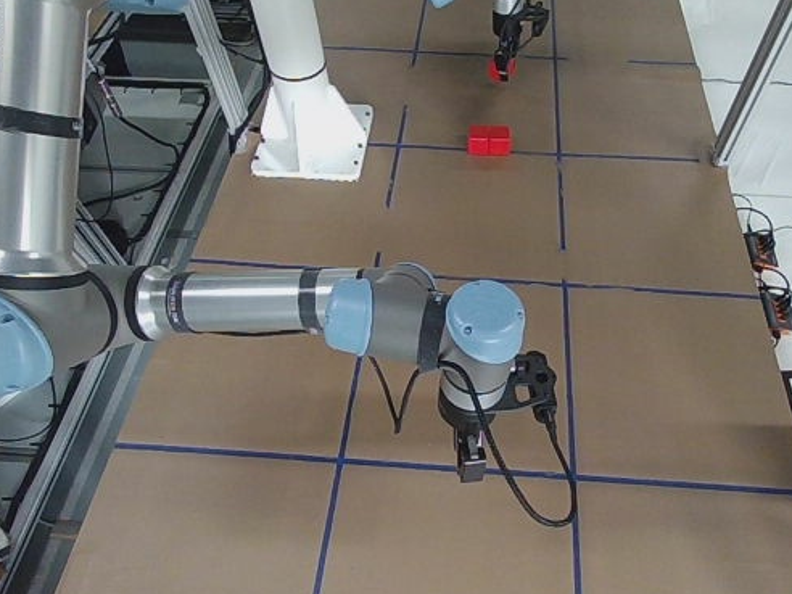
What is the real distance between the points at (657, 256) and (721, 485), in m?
0.492
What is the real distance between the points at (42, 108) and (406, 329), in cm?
39.9
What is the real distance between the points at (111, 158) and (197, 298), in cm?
213.4
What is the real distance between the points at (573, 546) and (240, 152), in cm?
115.6
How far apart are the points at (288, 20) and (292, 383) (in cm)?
70.7
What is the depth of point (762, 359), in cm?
113.9
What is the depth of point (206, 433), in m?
1.051
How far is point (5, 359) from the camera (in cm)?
57.1
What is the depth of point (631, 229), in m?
1.329
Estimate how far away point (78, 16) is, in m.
0.560
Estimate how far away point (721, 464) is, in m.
1.021
